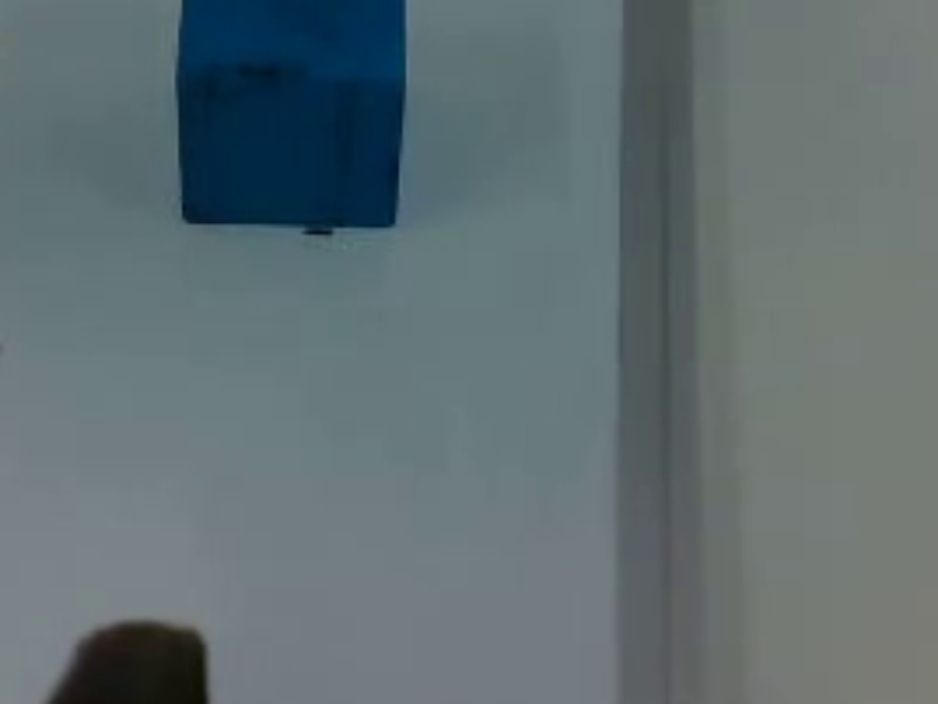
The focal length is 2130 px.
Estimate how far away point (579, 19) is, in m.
0.536
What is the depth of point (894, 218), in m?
0.495
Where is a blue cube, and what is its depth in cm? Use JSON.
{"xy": [288, 36], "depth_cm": 45.8}
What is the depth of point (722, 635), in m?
0.425
